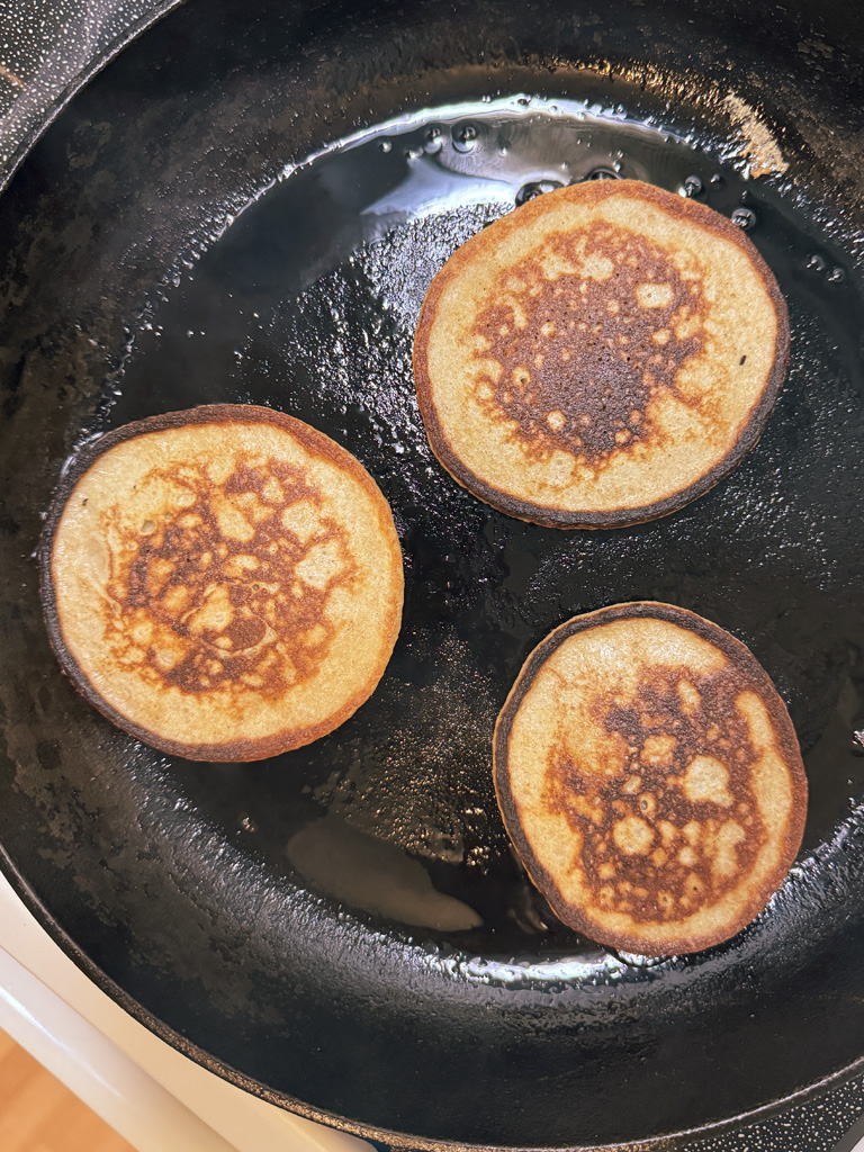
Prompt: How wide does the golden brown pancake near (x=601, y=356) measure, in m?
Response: 0.094 m

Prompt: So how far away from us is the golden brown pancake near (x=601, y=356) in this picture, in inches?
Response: 7.3 in

